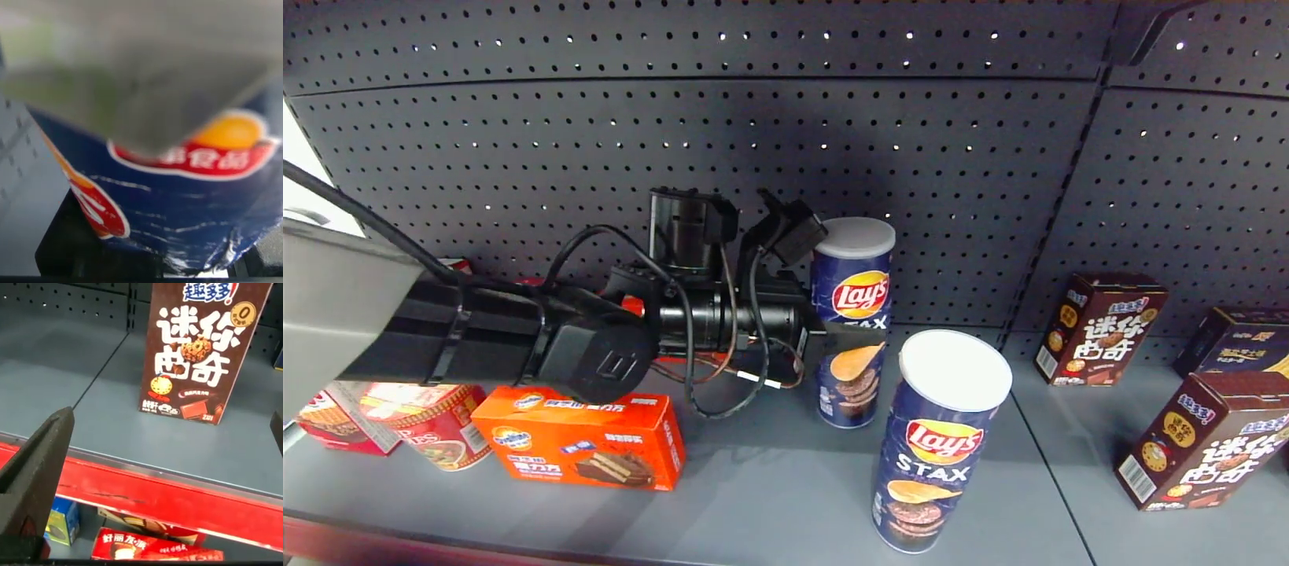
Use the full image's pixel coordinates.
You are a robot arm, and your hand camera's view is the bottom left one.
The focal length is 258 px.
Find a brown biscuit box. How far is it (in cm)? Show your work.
Pixel: (198, 350)
Endpoints: (146, 342), (245, 354)
Size in the image = √((245 − 146)² + (354 − 342)²) = 100 px
Actual size ≈ 9.0 cm
Depth = focal length × actual size / size in the image = 258 × 9.0 / 100 = 23.2 cm
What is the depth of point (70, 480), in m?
0.234
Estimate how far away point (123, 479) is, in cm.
22.7
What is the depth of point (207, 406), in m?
0.270
